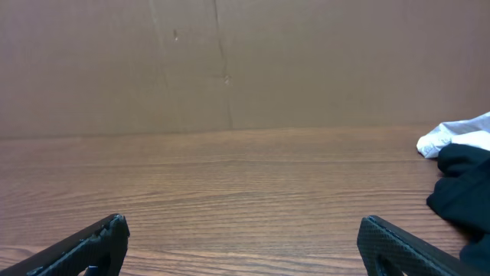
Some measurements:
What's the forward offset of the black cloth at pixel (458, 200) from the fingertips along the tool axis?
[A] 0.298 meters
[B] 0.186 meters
[B]

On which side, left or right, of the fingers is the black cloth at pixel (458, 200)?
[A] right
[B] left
[A]

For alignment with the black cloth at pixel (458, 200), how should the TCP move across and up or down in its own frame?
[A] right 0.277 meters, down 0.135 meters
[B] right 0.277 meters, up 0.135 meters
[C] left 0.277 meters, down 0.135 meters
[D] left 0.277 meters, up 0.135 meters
[A]

